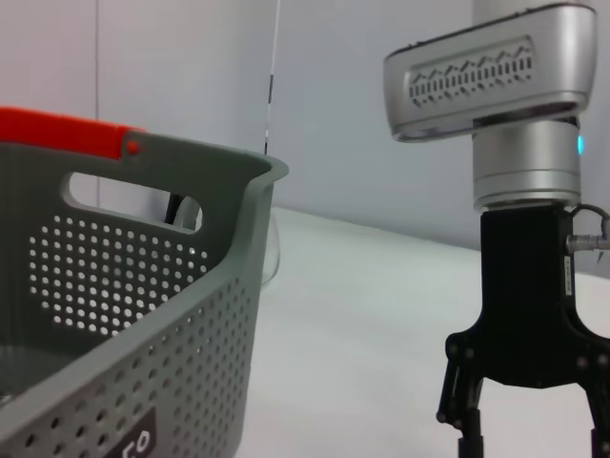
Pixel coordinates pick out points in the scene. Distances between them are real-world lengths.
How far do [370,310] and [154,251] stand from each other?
0.284 meters

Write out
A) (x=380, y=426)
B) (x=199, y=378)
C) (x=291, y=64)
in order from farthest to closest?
1. (x=291, y=64)
2. (x=380, y=426)
3. (x=199, y=378)

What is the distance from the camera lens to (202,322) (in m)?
0.270

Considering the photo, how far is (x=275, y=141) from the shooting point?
0.938 meters

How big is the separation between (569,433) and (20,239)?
17.31 inches

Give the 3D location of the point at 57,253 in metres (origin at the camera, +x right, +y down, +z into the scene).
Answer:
(-0.179, 0.015, 0.433)

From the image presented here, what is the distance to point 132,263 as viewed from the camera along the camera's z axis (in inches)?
16.54

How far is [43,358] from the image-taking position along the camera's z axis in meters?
0.454

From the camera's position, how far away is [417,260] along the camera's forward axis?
2.582 ft

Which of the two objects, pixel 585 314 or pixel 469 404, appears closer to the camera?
pixel 469 404

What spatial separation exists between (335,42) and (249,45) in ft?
0.421

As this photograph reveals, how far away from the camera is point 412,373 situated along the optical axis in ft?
1.672

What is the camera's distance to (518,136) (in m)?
0.280

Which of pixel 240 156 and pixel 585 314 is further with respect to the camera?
pixel 585 314

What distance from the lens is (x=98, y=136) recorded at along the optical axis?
402 mm

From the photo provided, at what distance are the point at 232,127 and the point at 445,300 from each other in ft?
1.329

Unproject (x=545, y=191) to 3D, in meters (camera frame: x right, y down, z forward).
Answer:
(0.117, -0.020, 0.279)

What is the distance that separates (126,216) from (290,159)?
54.5 centimetres

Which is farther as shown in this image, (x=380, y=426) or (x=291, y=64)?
(x=291, y=64)

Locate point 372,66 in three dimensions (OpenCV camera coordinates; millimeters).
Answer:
(108, -246, 860)

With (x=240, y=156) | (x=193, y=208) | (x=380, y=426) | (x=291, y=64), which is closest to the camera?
(x=240, y=156)

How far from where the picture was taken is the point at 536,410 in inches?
18.70

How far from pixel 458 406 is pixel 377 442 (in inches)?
5.21
